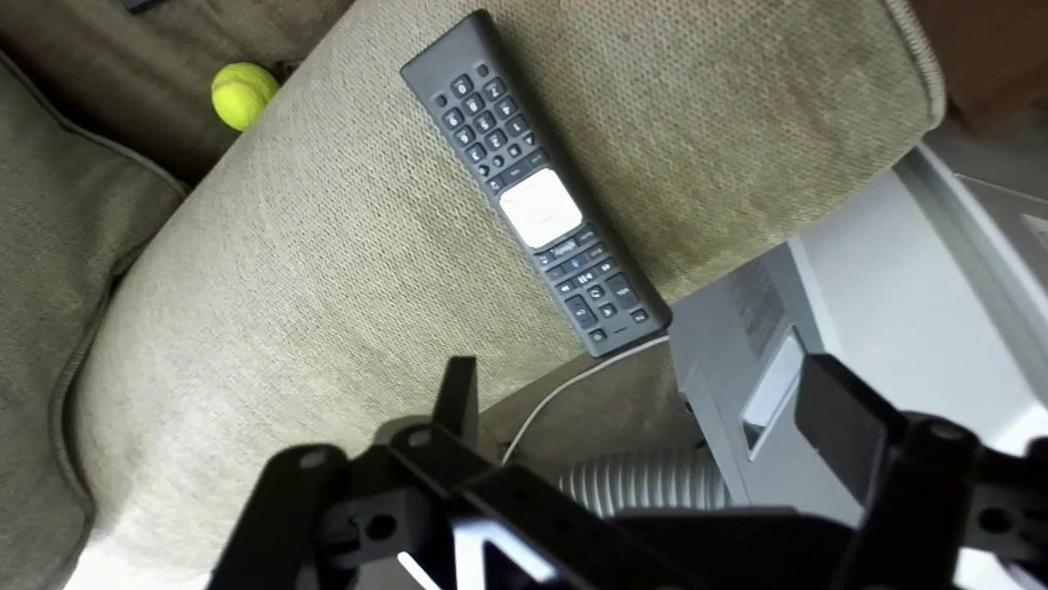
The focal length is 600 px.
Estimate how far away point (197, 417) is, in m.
0.456
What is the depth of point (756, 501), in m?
0.461
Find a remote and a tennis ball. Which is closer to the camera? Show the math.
Remote: at (463, 79), depth ≈ 28.1 cm
Tennis ball: at (246, 87), depth ≈ 54.2 cm
Compare the depths: 28.1 < 54.2
Closer to the camera: remote
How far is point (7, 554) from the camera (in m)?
0.493
